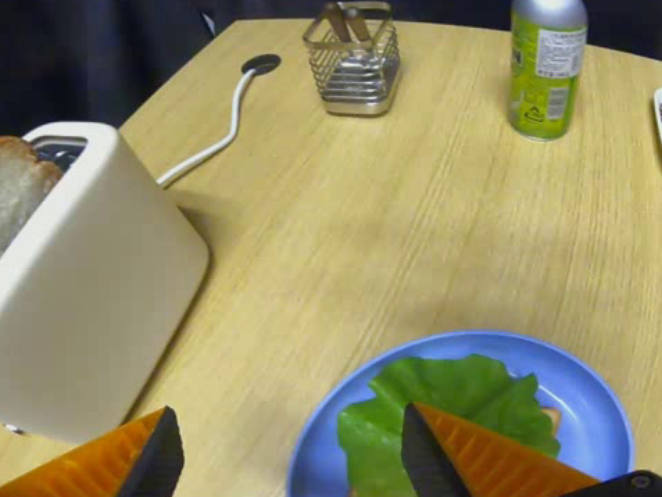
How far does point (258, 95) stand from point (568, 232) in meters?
0.399

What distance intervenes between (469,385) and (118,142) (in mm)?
266

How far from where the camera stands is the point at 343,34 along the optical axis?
16.27 inches

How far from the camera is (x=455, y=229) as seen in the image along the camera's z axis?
13.87 inches

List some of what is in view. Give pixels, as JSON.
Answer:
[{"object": "green lettuce leaf", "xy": [443, 400]}]

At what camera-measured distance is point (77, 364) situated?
0.796 feet

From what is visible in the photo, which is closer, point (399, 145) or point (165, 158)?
point (399, 145)

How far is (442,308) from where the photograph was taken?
31.6 cm

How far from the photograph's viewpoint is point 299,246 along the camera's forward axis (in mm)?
375

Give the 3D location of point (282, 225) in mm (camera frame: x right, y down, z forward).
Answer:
(-42, -23, 393)

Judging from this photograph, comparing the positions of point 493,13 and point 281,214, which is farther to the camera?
point 493,13

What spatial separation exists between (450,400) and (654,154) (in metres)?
0.321

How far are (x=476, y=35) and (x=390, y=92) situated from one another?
7.72 inches

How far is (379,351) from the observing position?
0.306 m

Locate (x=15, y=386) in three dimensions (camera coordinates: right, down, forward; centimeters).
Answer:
(-17.5, 9.3, 20.2)

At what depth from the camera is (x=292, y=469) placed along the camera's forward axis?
228 millimetres

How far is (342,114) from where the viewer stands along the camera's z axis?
46.8 cm

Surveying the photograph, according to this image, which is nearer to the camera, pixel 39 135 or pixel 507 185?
pixel 39 135
